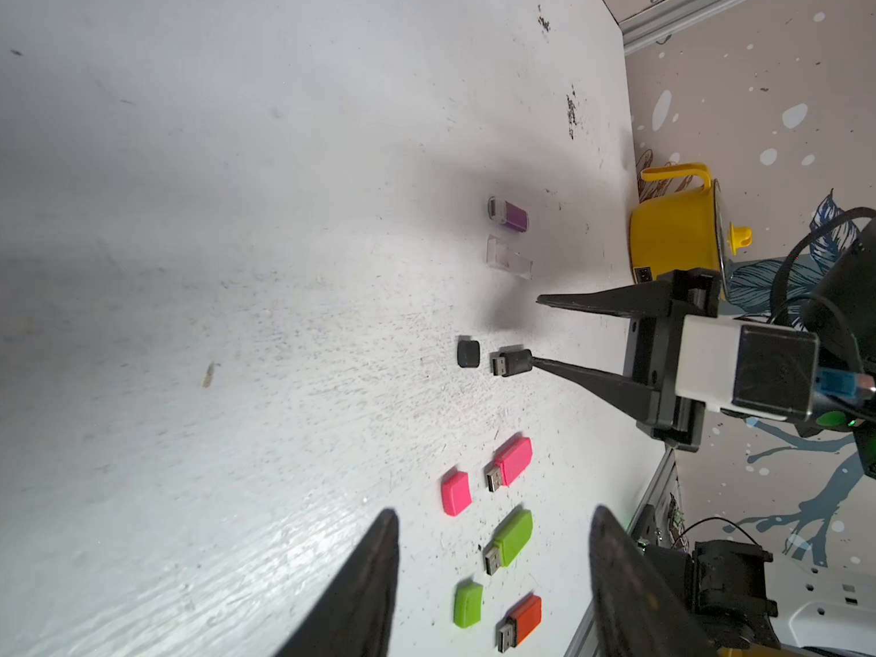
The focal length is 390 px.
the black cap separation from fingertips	161 millimetres
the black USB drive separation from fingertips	200 millimetres
